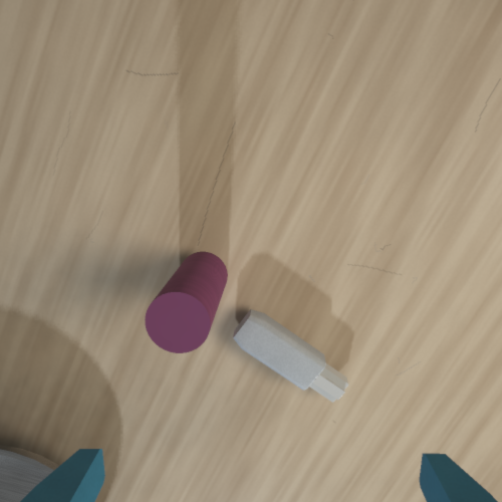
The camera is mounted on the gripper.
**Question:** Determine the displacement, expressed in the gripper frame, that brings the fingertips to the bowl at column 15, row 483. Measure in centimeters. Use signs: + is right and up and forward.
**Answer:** -12.7, -6.7, +7.0

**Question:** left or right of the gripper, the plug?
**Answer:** right

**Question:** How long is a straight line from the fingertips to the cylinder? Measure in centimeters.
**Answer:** 5.7

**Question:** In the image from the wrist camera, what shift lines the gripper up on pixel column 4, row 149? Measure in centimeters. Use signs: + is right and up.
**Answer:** -10.8, +9.8

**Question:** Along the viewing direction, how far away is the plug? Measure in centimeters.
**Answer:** 20.2

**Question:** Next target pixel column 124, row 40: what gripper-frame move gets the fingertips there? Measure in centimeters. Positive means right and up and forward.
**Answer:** -5.4, +13.8, +7.2

